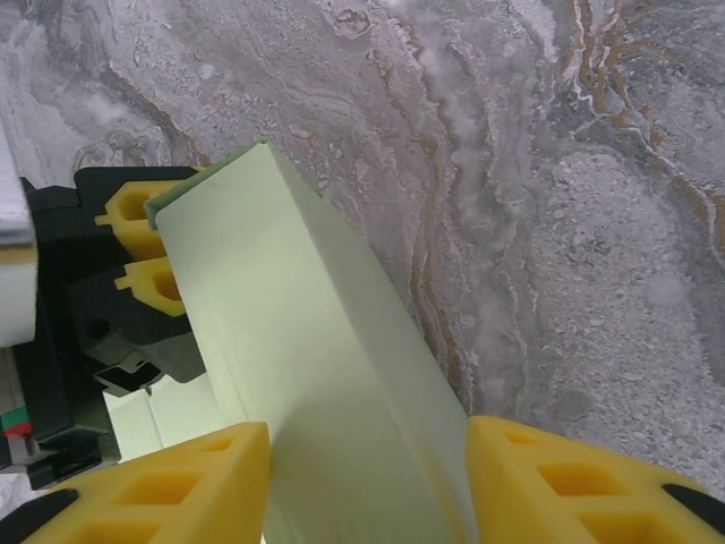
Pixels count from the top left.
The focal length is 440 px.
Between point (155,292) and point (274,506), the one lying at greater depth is point (155,292).
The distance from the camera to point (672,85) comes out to 17.6 centimetres.
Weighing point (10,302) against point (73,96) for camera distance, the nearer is point (10,302).
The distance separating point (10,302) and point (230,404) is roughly 4.7 centimetres.
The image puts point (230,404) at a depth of 10.1 centimetres.
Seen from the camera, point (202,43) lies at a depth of 27.0 centimetres.
